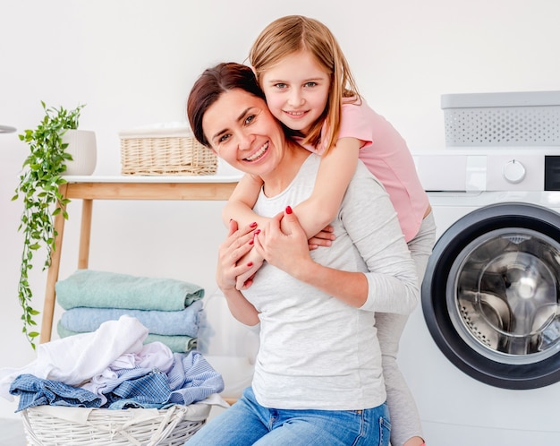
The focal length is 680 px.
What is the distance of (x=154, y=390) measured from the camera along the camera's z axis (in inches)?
61.2

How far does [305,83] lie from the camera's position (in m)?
1.16

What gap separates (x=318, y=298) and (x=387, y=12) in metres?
1.58

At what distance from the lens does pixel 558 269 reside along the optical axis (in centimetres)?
166

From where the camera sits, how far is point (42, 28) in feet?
8.96

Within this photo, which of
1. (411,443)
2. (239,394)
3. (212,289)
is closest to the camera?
(411,443)

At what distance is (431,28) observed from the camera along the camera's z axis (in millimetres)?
2348

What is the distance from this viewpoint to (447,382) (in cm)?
172

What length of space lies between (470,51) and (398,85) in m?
0.27

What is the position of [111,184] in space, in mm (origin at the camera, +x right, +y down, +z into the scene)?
(-535, -124, 2156)

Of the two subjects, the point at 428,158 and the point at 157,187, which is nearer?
the point at 428,158

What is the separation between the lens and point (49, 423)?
1512 mm

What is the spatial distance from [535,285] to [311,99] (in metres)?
0.88

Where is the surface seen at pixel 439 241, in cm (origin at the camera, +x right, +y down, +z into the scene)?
(40, 5, 170)

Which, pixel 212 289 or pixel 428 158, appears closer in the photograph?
pixel 428 158

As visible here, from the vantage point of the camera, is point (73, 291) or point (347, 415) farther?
point (73, 291)

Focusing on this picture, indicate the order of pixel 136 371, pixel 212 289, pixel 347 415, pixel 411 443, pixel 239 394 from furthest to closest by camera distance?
1. pixel 212 289
2. pixel 239 394
3. pixel 136 371
4. pixel 411 443
5. pixel 347 415

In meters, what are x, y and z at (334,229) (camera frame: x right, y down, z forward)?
(0.09, 0.01, 1.12)

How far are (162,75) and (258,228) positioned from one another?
1.62m

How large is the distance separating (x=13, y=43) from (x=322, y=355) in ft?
7.38

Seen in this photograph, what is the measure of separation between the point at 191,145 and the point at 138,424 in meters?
0.87

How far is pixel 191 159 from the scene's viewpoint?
6.70 feet

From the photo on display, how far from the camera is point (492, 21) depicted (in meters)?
2.30
